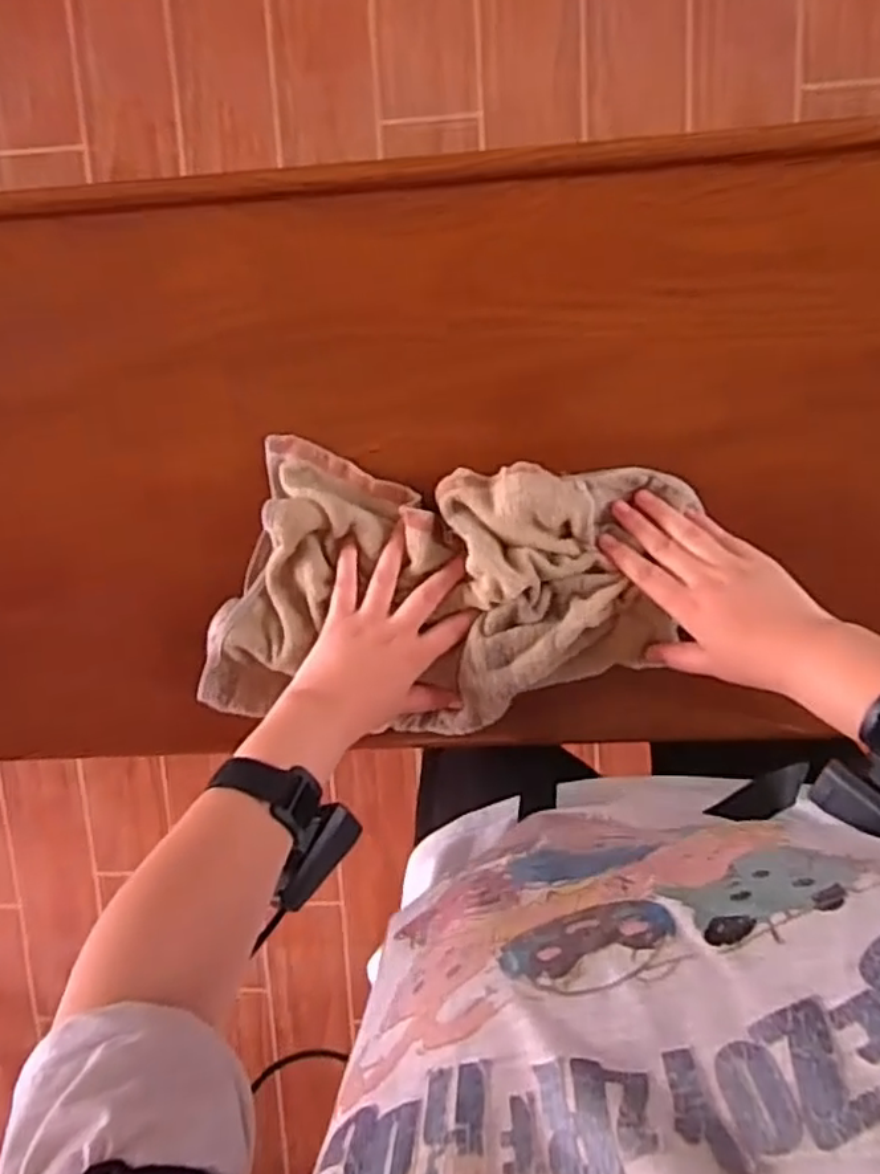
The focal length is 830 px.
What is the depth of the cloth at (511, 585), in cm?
56.5
